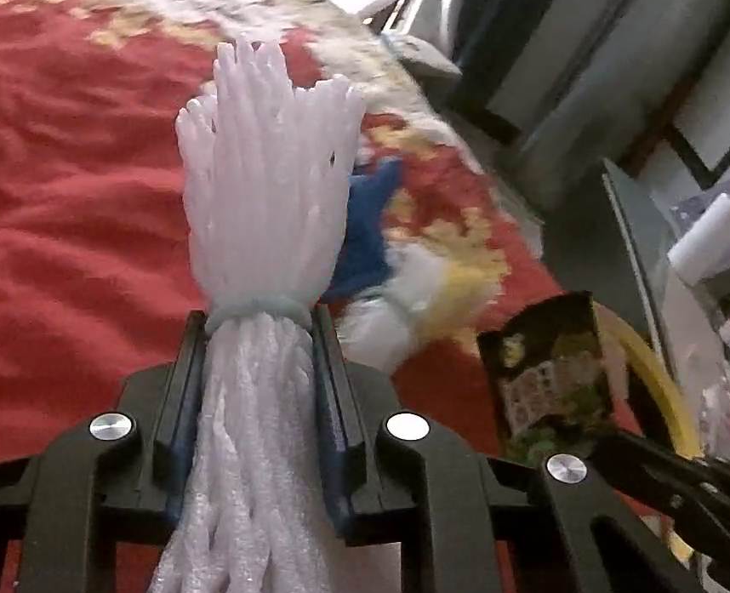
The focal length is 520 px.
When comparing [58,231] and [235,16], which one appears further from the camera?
[235,16]

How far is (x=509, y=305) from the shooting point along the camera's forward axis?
28.7cm

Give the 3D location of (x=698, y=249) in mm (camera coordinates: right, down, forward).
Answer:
(727, -62, 965)

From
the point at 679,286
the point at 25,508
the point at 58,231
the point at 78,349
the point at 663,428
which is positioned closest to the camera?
the point at 25,508

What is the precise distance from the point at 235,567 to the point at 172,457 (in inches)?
0.81

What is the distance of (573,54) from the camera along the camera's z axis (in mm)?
1739

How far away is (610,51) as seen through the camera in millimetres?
1535

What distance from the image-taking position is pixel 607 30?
152.7 cm

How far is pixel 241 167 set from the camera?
108mm

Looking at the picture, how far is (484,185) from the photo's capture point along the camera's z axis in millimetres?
362

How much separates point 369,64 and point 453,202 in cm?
15.3

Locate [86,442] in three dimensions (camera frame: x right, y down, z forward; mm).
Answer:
(-41, 24, 71)

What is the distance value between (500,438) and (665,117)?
6.306 feet

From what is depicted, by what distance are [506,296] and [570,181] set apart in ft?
5.591

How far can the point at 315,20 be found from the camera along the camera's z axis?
42.3 cm

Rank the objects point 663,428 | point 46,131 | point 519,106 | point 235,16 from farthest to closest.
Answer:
point 519,106
point 663,428
point 235,16
point 46,131

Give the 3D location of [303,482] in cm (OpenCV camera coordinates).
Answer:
(-0.9, 3.2, 8.6)

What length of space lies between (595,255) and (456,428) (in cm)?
102.6

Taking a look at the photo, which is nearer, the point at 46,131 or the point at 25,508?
the point at 25,508

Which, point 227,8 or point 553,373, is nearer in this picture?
point 553,373

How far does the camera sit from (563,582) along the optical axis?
0.198 ft

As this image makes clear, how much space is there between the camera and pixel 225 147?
0.109m

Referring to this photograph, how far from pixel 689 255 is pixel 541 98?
47.68 inches
